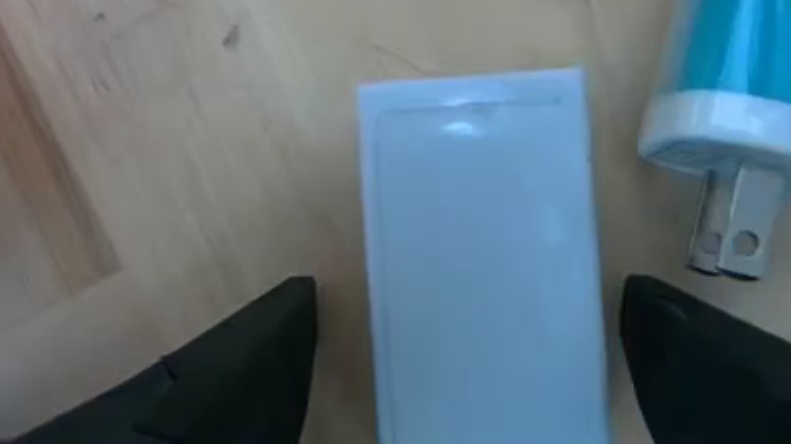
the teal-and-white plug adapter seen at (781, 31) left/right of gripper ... Right
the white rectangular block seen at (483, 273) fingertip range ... 0.7 in
